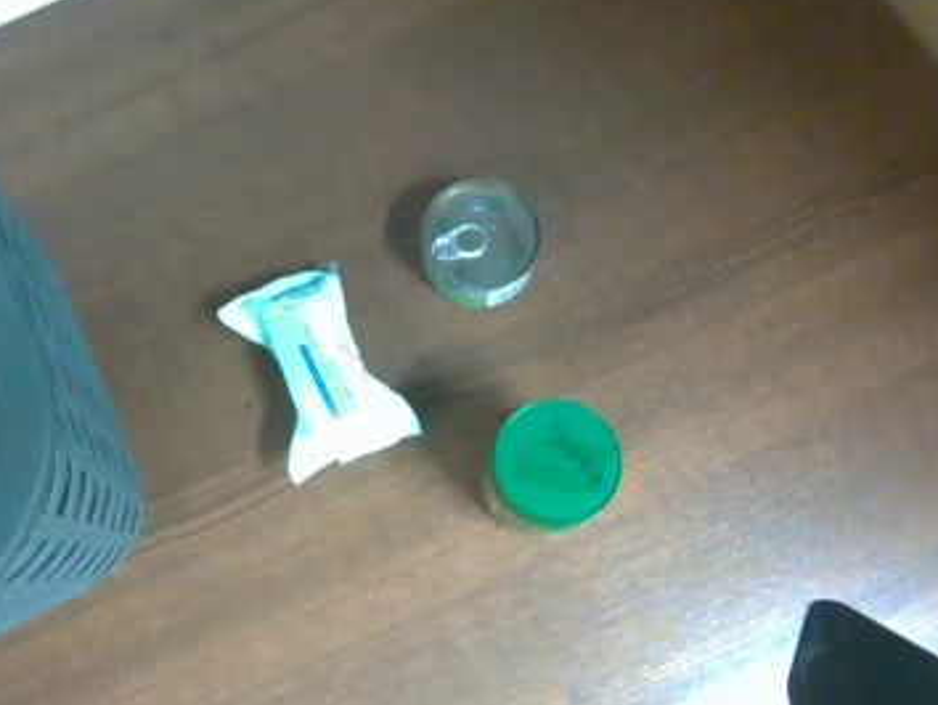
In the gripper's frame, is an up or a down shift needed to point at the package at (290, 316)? Down.
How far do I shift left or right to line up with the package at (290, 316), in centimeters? Left by 5 centimeters.
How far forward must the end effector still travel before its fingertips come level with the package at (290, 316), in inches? 16 inches.
